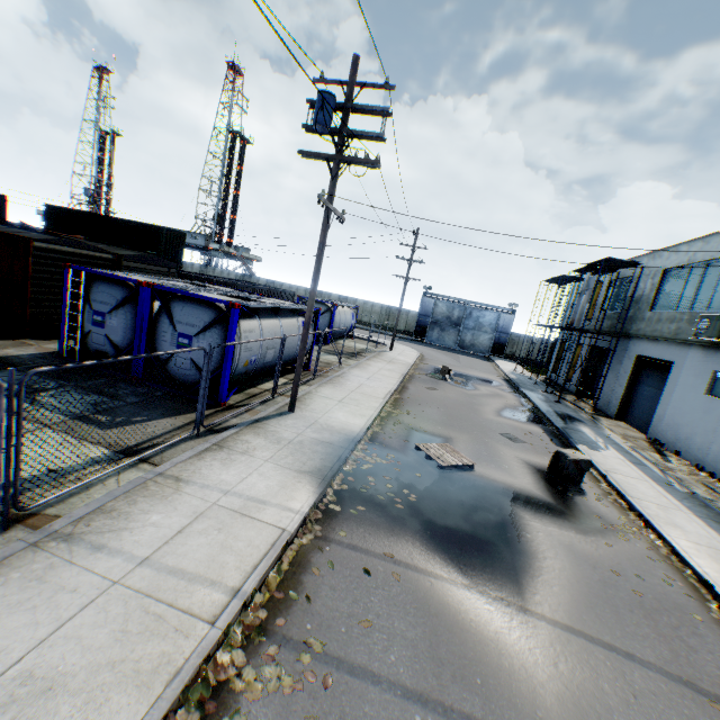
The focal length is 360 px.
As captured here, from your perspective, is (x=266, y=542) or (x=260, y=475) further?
(x=260, y=475)

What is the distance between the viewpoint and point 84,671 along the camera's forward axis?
340 cm

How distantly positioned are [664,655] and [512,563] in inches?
86.9

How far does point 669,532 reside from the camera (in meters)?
8.62

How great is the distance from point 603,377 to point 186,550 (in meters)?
24.1

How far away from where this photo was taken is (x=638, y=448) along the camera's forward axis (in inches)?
621

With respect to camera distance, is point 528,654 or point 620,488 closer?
point 528,654

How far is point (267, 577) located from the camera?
503 cm

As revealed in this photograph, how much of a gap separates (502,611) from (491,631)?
51cm

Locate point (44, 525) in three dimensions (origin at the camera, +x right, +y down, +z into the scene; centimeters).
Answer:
(-433, 228, 495)

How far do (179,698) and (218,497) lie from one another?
3.14 meters

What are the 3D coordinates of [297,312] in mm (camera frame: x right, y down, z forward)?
(-2638, -2020, 15211)

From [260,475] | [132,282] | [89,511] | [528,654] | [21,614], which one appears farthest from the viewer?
[132,282]

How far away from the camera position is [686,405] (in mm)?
15602

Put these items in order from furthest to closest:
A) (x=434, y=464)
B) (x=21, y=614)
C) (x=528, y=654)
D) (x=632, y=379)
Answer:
(x=632, y=379) → (x=434, y=464) → (x=528, y=654) → (x=21, y=614)

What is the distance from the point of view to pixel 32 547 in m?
4.58

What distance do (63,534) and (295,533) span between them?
3202 millimetres

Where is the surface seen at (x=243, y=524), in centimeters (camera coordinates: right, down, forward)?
(-187, 265, 580)

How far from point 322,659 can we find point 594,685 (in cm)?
349

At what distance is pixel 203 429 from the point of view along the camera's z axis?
880 centimetres

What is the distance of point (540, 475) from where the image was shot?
10961 mm

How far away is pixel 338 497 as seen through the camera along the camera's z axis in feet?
24.5

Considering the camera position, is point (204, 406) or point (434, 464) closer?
point (204, 406)
